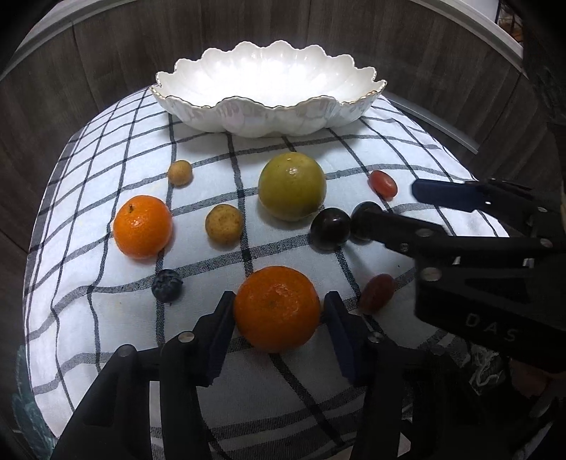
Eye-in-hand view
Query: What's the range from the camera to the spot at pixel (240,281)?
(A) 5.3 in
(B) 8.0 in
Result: (A) 5.3 in
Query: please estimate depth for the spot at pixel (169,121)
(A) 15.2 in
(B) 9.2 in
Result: (B) 9.2 in
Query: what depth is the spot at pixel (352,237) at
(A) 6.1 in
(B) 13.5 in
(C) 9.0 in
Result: (A) 6.1 in
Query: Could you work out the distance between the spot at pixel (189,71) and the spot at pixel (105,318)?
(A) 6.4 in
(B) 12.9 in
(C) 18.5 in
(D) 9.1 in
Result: (B) 12.9 in
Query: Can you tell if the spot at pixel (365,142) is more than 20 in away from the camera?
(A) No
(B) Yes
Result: (A) No
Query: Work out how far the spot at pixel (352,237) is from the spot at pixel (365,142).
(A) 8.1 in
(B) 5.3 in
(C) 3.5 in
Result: (B) 5.3 in
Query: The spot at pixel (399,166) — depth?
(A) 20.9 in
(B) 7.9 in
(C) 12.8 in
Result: (B) 7.9 in
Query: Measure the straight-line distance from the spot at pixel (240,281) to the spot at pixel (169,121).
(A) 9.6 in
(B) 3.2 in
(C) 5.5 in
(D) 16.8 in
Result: (A) 9.6 in
